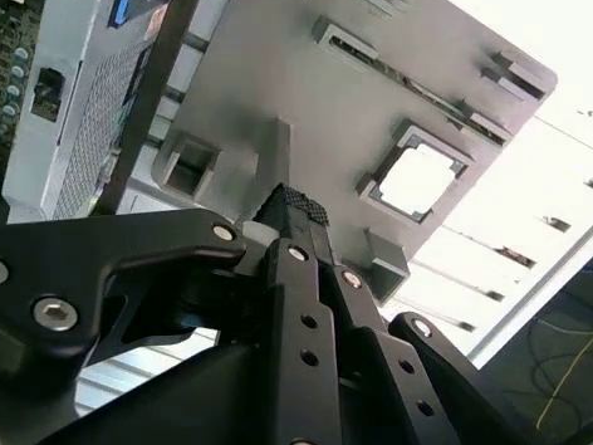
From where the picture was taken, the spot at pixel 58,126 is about 18.6 cm away.
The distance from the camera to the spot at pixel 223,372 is 8.3 cm.
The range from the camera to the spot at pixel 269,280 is 10.8 cm.
